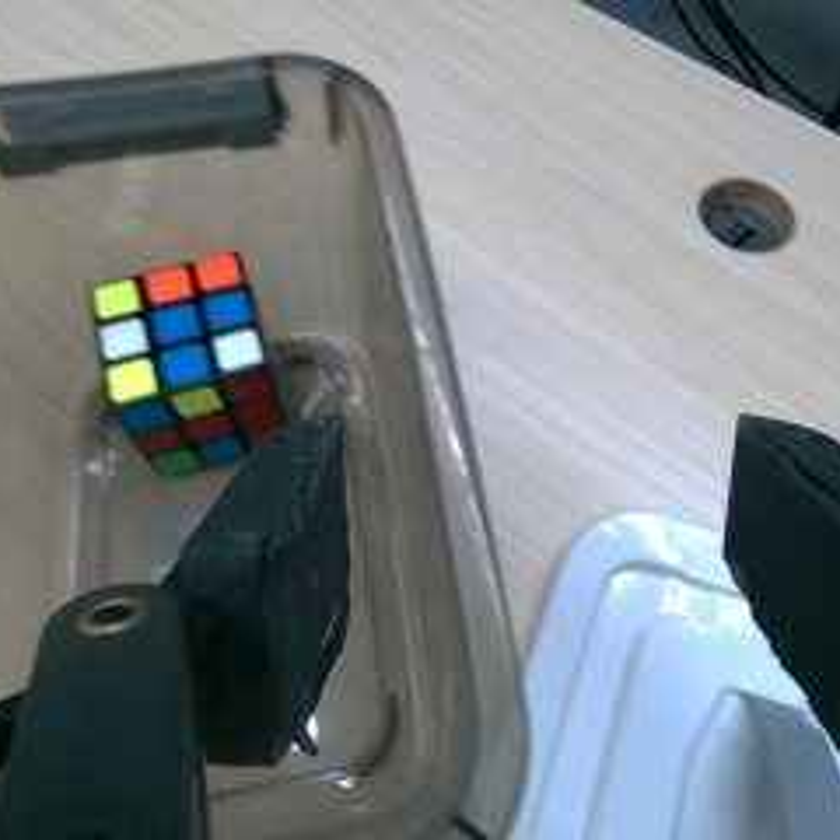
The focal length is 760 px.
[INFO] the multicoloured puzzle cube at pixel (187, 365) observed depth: 0.262 m
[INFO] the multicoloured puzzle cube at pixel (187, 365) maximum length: 0.076 m
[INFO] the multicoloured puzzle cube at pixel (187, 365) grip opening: 0.054 m
